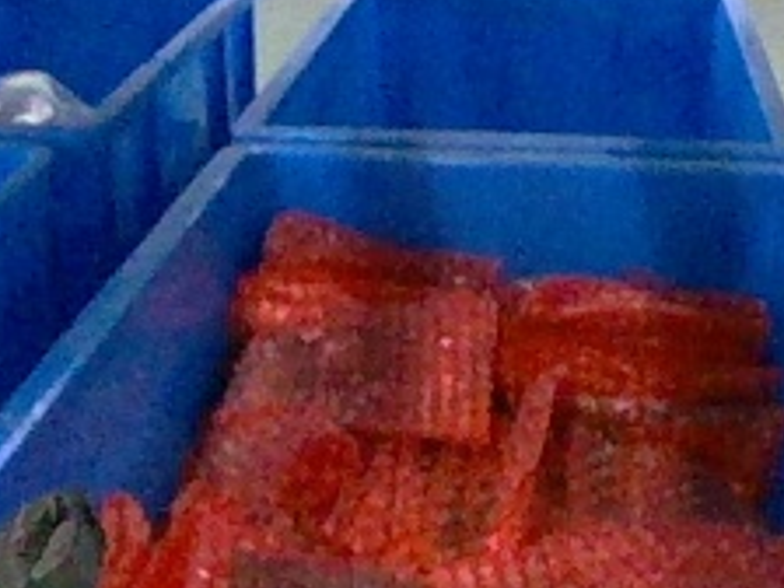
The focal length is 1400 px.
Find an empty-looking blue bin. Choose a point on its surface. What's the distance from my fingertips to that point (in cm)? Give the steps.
Where the fingertips would meet: pixel (657, 549), depth ≈ 10.1 cm
Empty-looking blue bin: pixel (418, 61), depth ≈ 129.0 cm
Forward = object depth − fingertip depth = 129.0 − 10.1 = 118.9 cm
Right of the fingertips ≈ -11.5 cm
Down from the fingertips ≈ -18.2 cm
Distance = √(forward² + right² + down²) = √(118.9² + (-11.5)² + (-18.2)²) = 120.8 cm
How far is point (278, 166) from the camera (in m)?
0.83
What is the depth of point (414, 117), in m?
1.31
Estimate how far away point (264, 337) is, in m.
0.76
